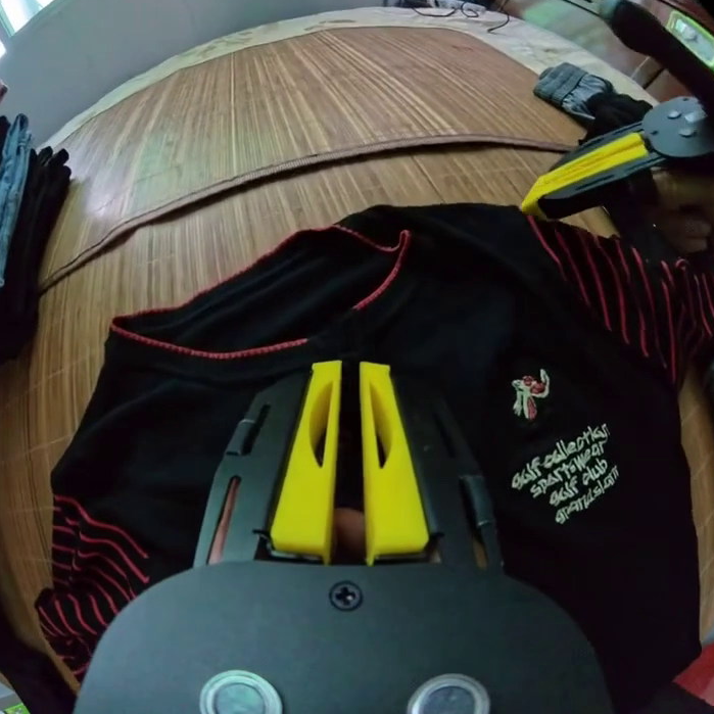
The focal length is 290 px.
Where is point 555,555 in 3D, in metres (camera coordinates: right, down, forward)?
(0.156, 0.150, 0.160)

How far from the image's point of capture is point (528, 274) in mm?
219

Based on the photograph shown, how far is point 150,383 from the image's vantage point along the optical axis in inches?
7.79

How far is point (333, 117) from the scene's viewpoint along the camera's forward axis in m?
0.299

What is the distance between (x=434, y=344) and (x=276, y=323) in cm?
12.2

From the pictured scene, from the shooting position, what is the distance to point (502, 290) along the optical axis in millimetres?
219

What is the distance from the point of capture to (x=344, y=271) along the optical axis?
232 millimetres

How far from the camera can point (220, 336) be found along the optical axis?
0.704 ft

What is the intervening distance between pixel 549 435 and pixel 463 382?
81mm

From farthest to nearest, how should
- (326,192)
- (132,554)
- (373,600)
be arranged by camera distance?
(326,192) > (132,554) > (373,600)

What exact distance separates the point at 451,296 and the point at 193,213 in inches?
10.81

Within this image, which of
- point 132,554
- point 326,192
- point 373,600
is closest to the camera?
point 373,600

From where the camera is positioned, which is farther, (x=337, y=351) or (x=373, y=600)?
(x=337, y=351)

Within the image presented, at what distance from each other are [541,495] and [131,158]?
662 mm

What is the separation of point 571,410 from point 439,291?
0.471 feet

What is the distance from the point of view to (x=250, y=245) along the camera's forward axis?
0.798ft

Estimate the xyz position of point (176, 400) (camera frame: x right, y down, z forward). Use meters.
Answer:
(-0.138, 0.032, 0.194)

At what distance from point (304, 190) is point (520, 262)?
21.3 centimetres

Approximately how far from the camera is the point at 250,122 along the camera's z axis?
0.309 meters

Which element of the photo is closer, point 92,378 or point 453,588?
point 453,588

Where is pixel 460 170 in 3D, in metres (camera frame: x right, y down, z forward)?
(0.113, -0.204, 0.268)

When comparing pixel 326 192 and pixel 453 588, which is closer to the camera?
pixel 453 588

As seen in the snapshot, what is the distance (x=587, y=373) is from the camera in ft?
0.642
